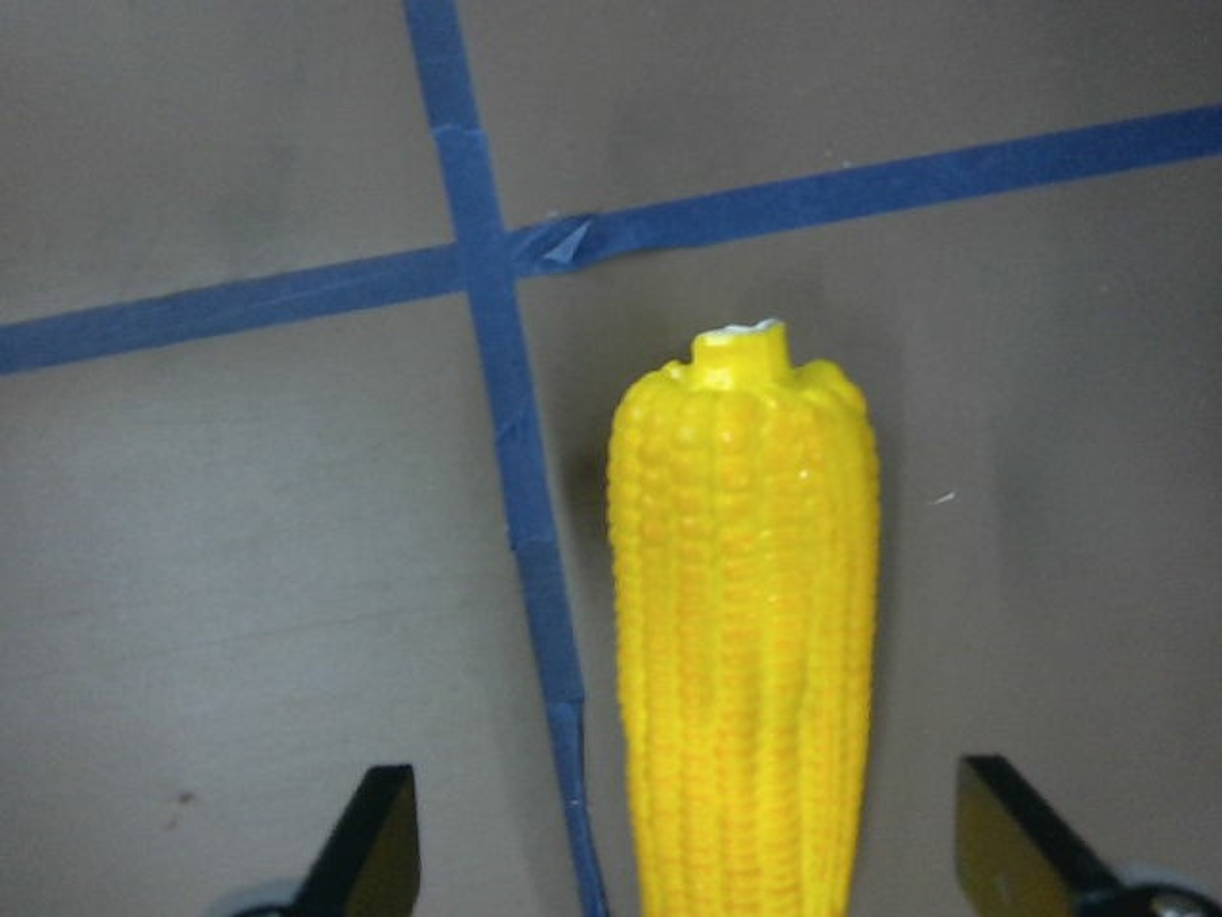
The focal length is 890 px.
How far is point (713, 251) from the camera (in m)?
0.184
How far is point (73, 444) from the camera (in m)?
0.188
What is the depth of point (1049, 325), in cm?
19.1
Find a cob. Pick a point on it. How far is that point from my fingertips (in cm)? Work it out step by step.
Where the fingertips would meet: pixel (680, 780), depth ≈ 16.0 cm
Cob: pixel (745, 648), depth ≈ 15.7 cm
Forward = object depth − fingertip depth = 15.7 − 16.0 = -0.3 cm
Right of the fingertips ≈ 1.1 cm
Down from the fingertips ≈ -2.5 cm
Straight-line distance = √(forward² + right² + down²) = √((-0.3)² + 1.1² + (-2.5)²) = 2.7 cm
